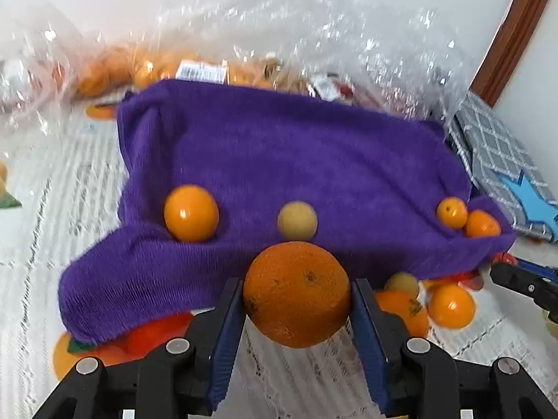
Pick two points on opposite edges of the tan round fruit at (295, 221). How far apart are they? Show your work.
Actual size: about 2.7 cm
Opposite edges: (276, 221), (318, 221)
Size in pixels = 318 - 276 = 42 px
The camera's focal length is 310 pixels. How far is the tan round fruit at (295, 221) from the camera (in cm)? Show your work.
Depth = focal length * actual size / size in pixels = 310 * 2.7 / 42 = 19.9 cm
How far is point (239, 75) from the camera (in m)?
0.330
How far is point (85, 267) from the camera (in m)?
0.120
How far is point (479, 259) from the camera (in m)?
0.242
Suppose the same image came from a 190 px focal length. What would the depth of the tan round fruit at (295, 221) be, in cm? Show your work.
Depth = focal length * actual size / size in pixels = 190 * 2.7 / 42 = 12.2 cm
